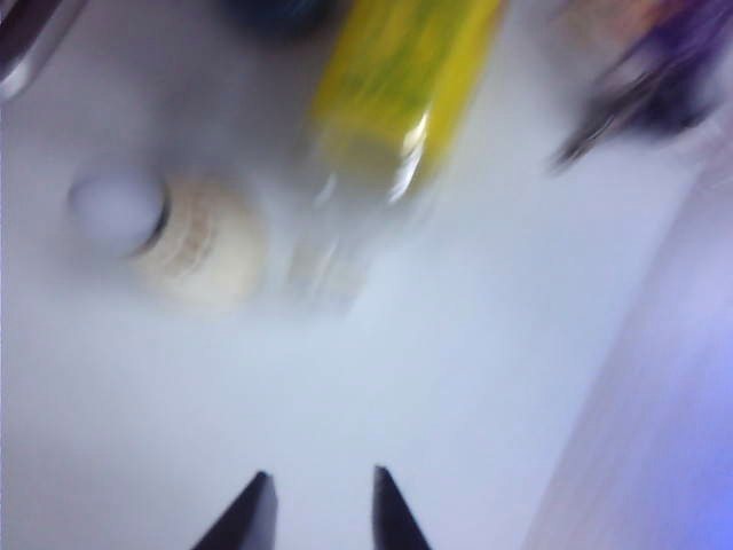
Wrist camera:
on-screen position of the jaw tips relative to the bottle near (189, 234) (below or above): Below
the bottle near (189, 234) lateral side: Left
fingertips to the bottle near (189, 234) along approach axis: 11.2 centimeters
